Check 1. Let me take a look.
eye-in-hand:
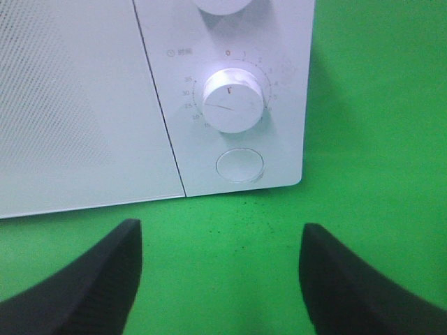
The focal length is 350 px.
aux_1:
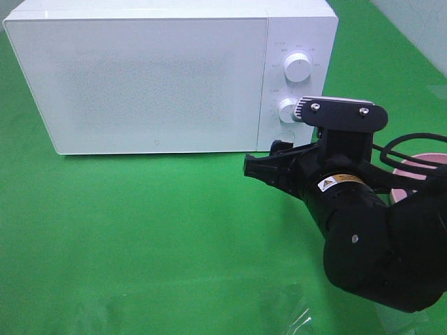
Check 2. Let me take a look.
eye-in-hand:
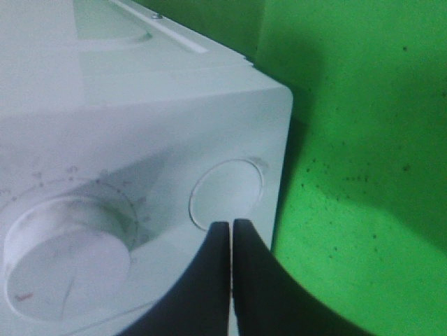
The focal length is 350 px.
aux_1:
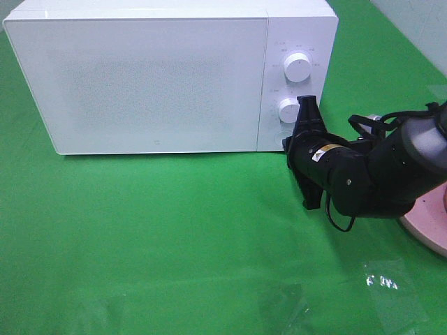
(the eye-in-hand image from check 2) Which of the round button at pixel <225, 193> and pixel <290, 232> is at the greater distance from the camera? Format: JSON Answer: {"result": "pixel <290, 232>"}
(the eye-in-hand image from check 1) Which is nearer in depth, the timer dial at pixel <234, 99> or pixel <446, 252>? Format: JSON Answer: {"result": "timer dial at pixel <234, 99>"}
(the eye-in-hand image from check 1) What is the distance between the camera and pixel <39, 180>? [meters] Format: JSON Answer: {"result_m": 0.257}
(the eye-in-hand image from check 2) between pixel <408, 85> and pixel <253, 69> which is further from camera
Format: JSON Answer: {"result": "pixel <253, 69>"}
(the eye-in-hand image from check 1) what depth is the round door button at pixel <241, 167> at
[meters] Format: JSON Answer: {"result_m": 0.255}
